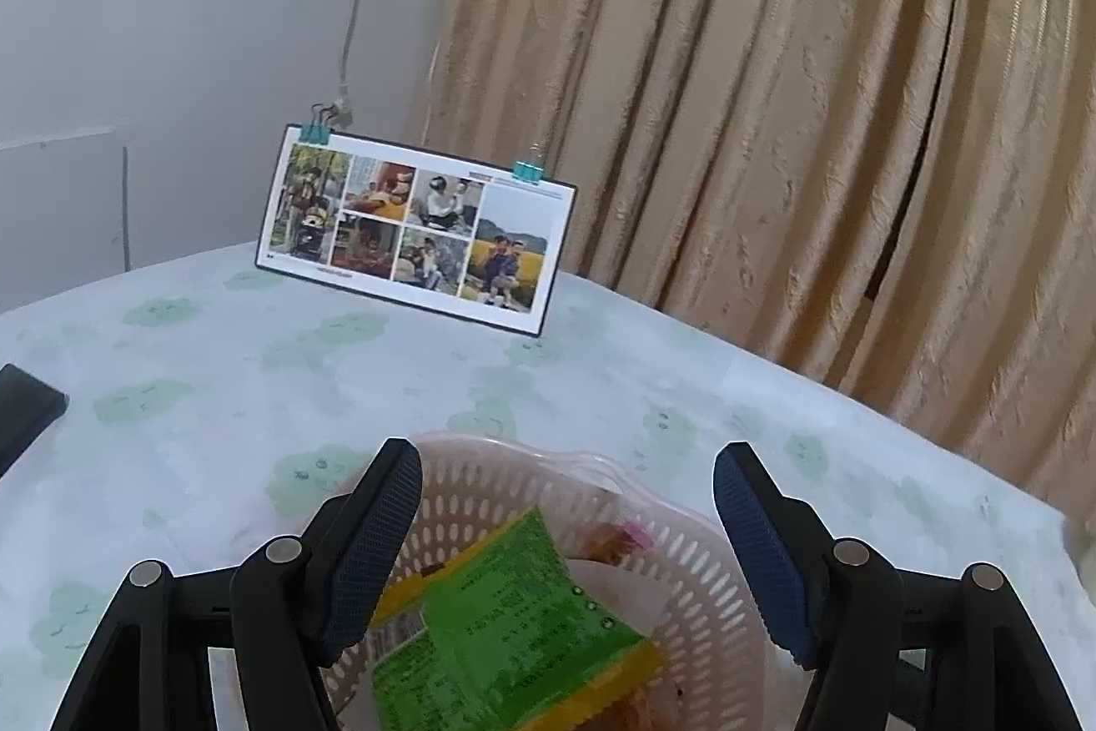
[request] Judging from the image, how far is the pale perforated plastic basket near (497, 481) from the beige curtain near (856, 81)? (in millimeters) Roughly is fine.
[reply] 849 mm.
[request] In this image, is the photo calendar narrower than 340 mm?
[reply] Yes.
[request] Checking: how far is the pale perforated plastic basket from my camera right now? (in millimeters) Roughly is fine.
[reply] 217 mm.
